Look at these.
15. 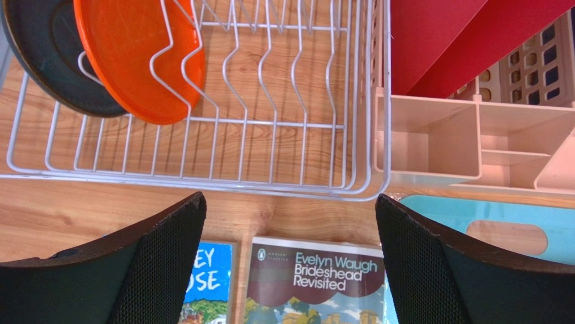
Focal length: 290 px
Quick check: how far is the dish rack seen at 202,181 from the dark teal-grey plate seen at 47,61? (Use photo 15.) roughly 0.161 metres
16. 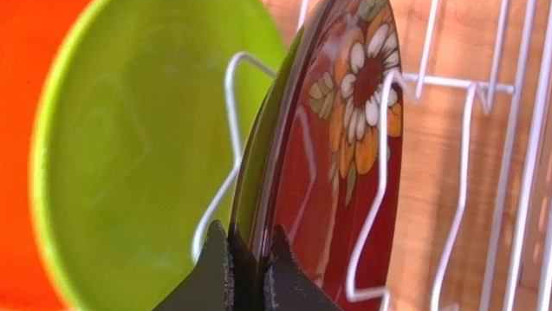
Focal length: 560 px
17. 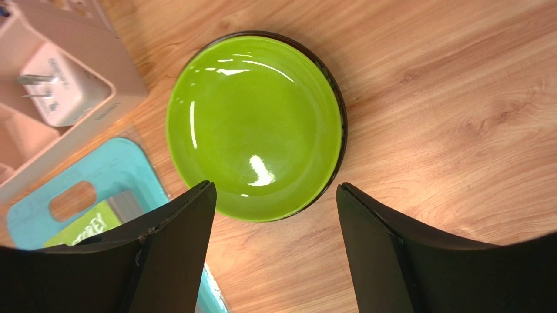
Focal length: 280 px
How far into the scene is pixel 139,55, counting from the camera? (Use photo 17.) roughly 0.272 metres
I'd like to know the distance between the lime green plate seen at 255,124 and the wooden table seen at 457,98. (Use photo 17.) roughly 0.156 metres
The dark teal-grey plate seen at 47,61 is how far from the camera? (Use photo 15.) roughly 0.228 metres
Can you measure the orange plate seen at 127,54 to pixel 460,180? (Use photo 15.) roughly 0.292 metres
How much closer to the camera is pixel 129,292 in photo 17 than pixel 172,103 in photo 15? 0.218 metres
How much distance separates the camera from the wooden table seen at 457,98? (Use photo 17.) roughly 0.205 metres
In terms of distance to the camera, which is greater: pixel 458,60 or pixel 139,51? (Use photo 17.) pixel 139,51
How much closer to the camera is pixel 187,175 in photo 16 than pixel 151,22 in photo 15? 0.044 metres
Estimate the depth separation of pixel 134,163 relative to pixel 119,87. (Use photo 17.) roughly 0.049 metres
